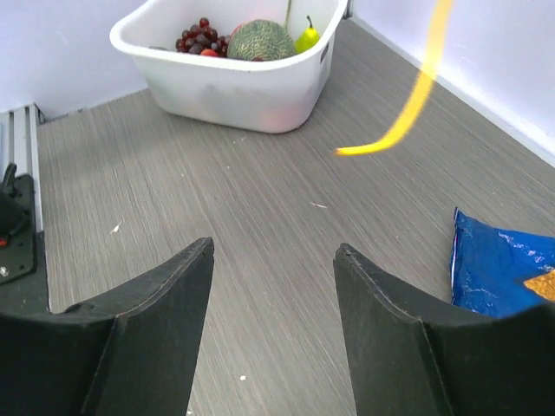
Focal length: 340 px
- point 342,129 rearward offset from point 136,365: 494 mm.
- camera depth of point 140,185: 530 mm.
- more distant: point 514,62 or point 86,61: Point 86,61.
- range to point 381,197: 480 mm.
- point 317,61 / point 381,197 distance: 215 mm.
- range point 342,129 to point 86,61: 528 mm.
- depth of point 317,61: 483 mm.
